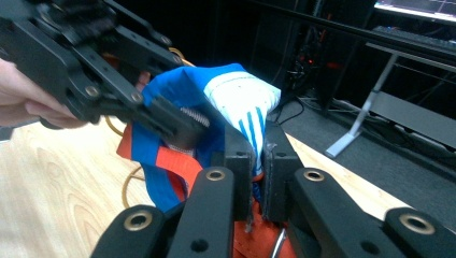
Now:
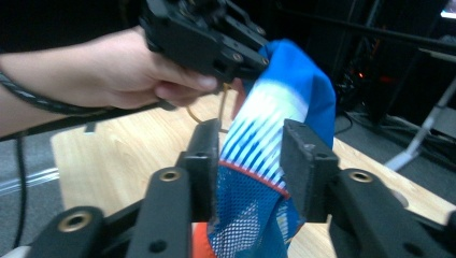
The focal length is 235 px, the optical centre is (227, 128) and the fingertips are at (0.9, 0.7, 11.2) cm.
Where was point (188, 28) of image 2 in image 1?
[36, 41]
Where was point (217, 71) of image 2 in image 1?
[70, 103]
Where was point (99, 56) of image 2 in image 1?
out of view
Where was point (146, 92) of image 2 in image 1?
[19, 107]
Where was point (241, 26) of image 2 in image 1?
[137, 37]
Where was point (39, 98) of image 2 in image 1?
out of view
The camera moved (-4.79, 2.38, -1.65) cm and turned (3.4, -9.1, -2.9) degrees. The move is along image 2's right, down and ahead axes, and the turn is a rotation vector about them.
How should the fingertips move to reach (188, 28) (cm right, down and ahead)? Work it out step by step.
In image 1: (36, 41)
Lens distortion: small
With the camera's turn undone = (36, 41) rotated by (-3.4, 9.1, 2.9) degrees = (98, 57)
Parallax in x = 98 - 188 = -90 px
Pixels from centre = 98 - 227 = -129 px
Depth = (focal length * move right - pixels from centre * move ahead) / parallax = (235 * (-4.79) - (-129) * (-1.65)) / (-90) = (-1125.65 - 212.85) / (-90) = -1338.5 / (-90) = 14.9 cm
Right of the camera = (x - centre x) * depth / focal length = (188 - 227) * 14.9 / 235 = -2.5 cm
Down from the camera = (y - centre y) * depth / focal length = (28 - 128) * 14.9 / 235 = -6.3 cm
From the fingertips = (right, down, depth) - fingertips = (-2.5, -6.3, 14.9) - (0.9, 0.7, 11.2) = (-3.4, -7.0, 3.7) cm
Between the fingers? no
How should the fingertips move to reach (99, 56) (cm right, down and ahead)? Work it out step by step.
In image 1: out of view, so can't triangulate
Depth: about 17.1 cm
Right of the camera = (x - centre x) * depth / focal length = (99 - 227) * 17.1 / 235 = -9.3 cm
Down from the camera = (y - centre y) * depth / focal length = (56 - 128) * 17.1 / 235 = -5.2 cm
From the fingertips = (right, down, depth) - fingertips = (-9.3, -5.2, 17.1) - (0.9, 0.7, 11.2) = (-10.2, -5.9, 5.9) cm
Between the fingers? no
